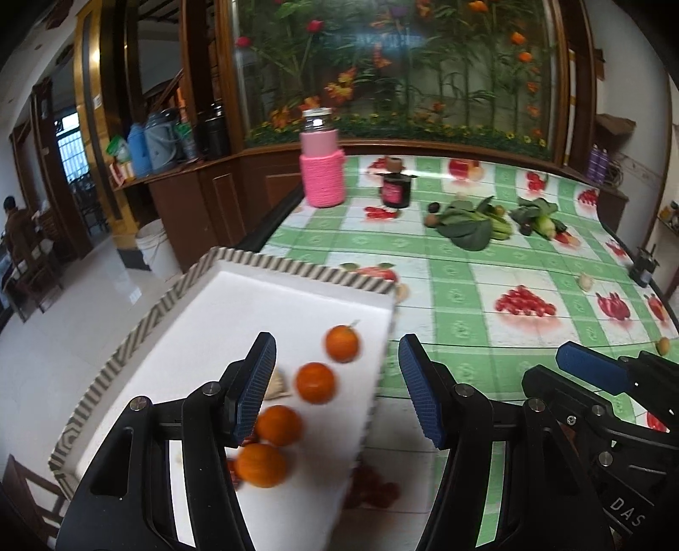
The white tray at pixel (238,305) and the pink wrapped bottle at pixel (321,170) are 0.287 m apart.
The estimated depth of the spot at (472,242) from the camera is 0.353 m.
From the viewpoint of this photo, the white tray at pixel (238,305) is 0.273 m away.
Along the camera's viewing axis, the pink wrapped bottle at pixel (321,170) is 0.436 m out.
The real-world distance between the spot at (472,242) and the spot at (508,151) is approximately 1.173 m.
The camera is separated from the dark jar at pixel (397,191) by 0.448 m.
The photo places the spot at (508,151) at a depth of 1.052 m.
